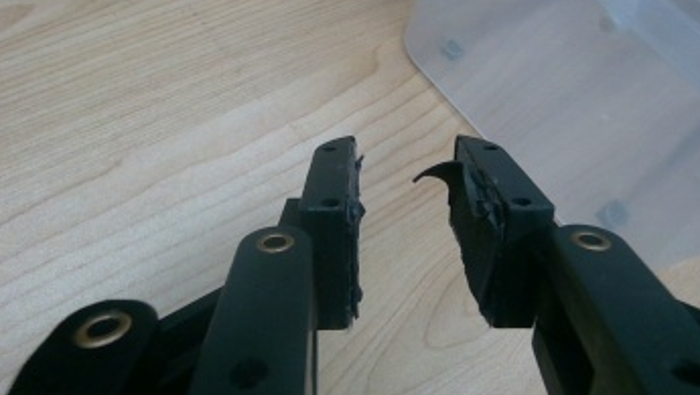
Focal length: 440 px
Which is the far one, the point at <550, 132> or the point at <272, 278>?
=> point at <550, 132>
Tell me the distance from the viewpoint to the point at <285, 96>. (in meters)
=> 0.208
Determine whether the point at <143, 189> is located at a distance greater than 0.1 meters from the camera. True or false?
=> True
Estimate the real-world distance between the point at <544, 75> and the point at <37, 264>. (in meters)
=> 0.200
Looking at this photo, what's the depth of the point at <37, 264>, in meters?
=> 0.160
